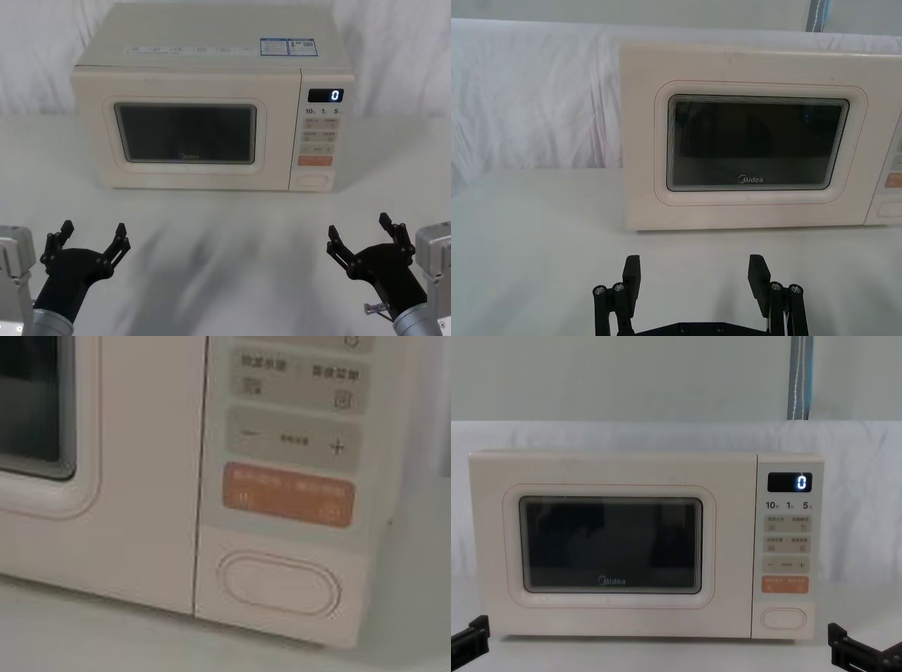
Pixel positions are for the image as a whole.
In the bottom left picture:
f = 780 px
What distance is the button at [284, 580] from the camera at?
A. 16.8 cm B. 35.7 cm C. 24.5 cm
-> B
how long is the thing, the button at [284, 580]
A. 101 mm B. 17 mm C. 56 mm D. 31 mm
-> C
